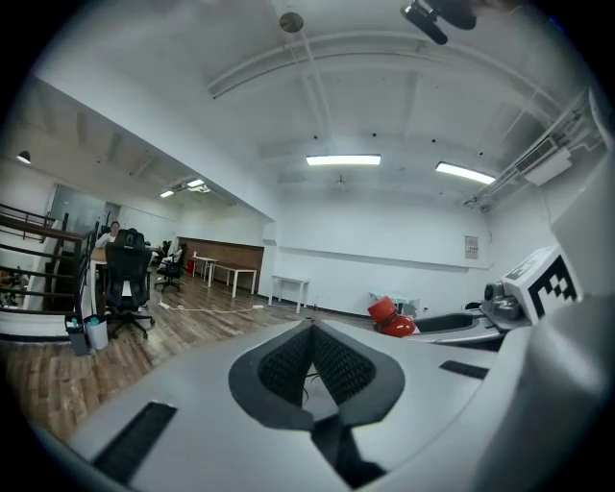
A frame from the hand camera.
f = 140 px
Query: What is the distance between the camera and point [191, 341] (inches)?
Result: From the lens, point [191, 341] is about 55.3 in away.
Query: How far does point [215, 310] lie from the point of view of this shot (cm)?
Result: The depth of point [215, 310] is 255.3 cm.
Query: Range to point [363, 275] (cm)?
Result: From the lens, point [363, 275] is about 361.1 cm away.
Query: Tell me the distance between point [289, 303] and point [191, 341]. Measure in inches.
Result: Between point [289, 303] and point [191, 341], the distance is 115.1 in.
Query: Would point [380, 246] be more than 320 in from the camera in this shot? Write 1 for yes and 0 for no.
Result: 0
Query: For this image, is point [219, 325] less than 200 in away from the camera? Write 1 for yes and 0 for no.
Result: 1
